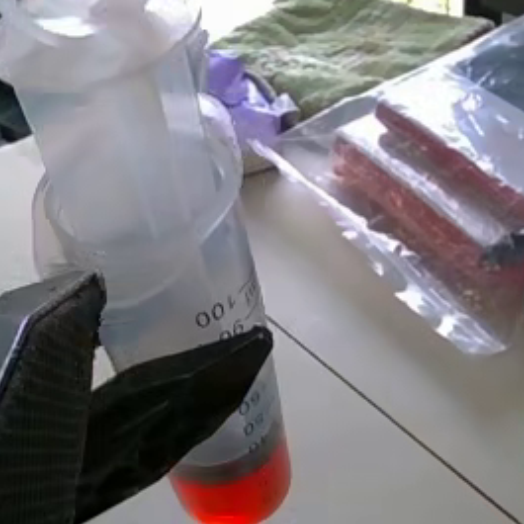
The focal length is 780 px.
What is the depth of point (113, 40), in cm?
11.9
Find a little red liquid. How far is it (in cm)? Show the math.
Position in the image: (236, 503)
Opposite edges: (185, 511), (289, 466)
Span in the image = √((289 - 185)² + (511 - 466)²) = 113 px
Actual span ≈ 3.0 cm
Distance from the camera = focal length × actual span / span in the image = 780 × 3.0 / 113 = 20.7 cm
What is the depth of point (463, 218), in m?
0.427
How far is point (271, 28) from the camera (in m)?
0.703
